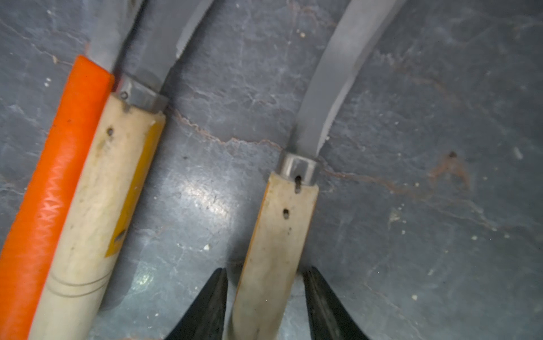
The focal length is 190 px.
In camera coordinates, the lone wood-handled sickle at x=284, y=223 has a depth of 3 inches.
